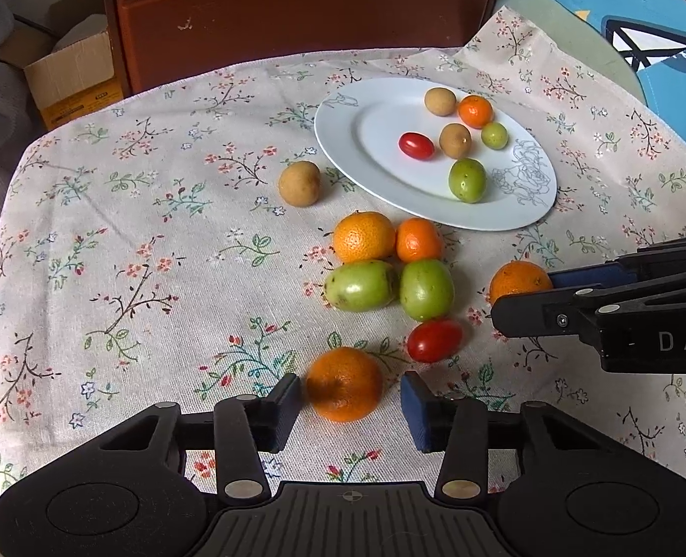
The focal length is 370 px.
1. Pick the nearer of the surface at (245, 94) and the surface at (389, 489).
The surface at (389, 489) is nearer.
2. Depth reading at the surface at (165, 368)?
Maybe 0.165 m.
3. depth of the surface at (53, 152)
Estimated at 0.249 m.
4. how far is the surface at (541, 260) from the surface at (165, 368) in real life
Estimated: 0.242 m.
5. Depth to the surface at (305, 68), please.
0.341 m or so.
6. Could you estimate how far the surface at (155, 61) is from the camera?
0.284 m from the camera.
